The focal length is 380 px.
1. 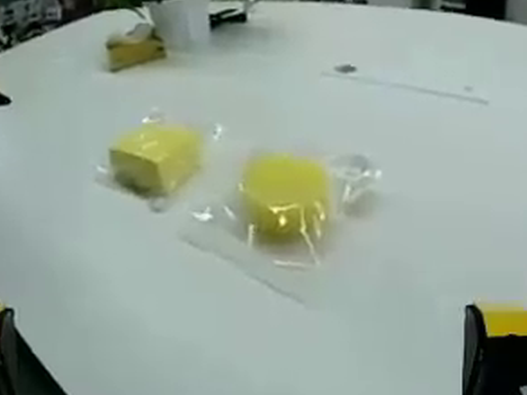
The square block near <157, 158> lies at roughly 0.367 metres from the camera.
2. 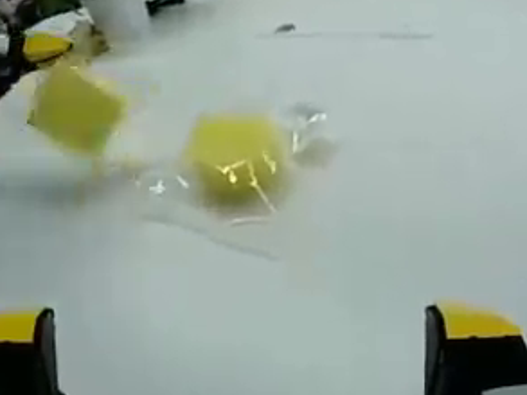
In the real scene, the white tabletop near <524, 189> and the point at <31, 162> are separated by 0.562 metres, point to point.
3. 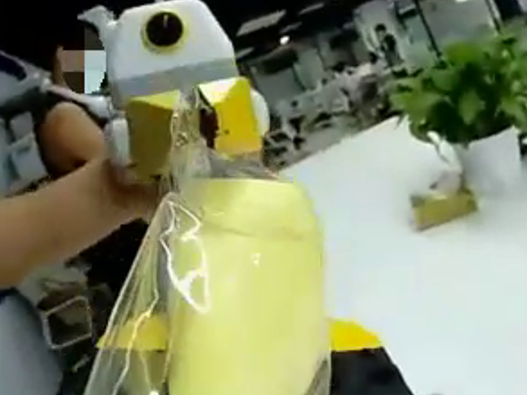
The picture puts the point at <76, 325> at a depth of 1.748 metres.
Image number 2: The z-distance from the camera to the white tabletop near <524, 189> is 0.250 metres.
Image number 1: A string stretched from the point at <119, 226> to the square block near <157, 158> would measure 0.078 metres.
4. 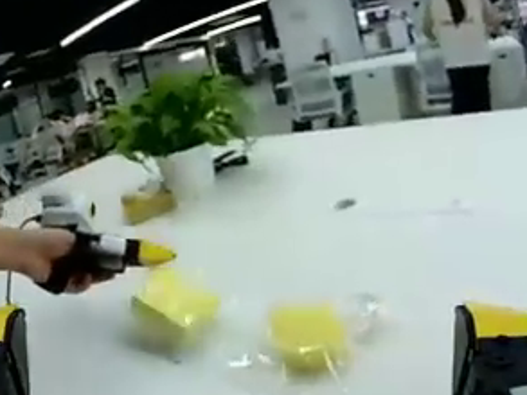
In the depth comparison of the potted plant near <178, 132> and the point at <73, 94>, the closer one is the potted plant near <178, 132>.
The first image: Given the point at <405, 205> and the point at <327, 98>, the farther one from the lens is the point at <327, 98>.
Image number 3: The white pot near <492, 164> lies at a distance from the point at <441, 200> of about 0.126 metres.
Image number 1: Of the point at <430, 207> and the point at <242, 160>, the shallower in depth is the point at <430, 207>.
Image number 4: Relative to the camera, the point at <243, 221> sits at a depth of 0.754 metres.
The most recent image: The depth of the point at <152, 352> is 0.432 metres.
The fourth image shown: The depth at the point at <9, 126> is 4.785 metres.
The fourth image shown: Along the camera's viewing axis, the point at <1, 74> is 4.559 metres out.
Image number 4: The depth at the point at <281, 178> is 0.941 metres.
